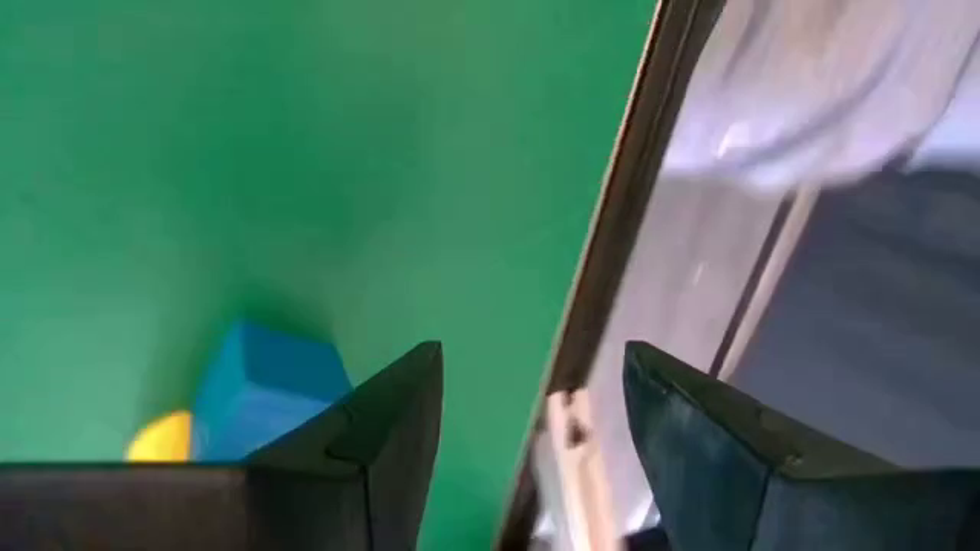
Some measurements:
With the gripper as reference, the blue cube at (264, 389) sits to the left.
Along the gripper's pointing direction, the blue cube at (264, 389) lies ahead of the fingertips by 5 mm.
